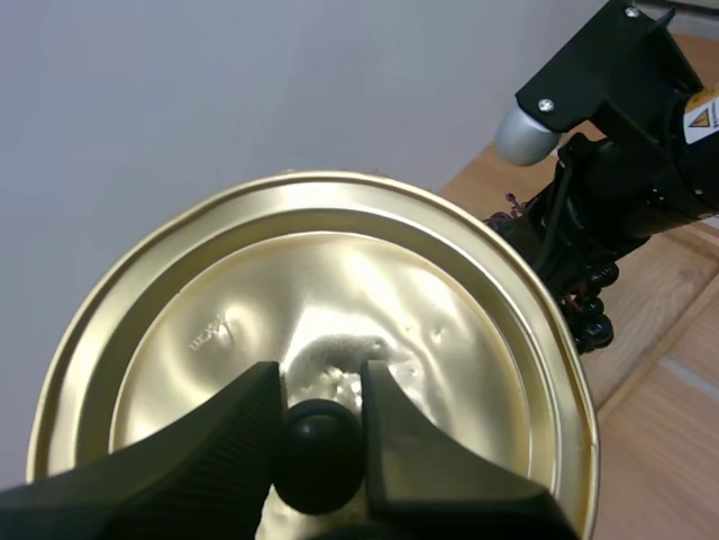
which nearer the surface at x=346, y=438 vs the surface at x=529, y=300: the surface at x=346, y=438
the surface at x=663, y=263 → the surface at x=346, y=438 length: 421 mm
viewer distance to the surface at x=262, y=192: 146 mm
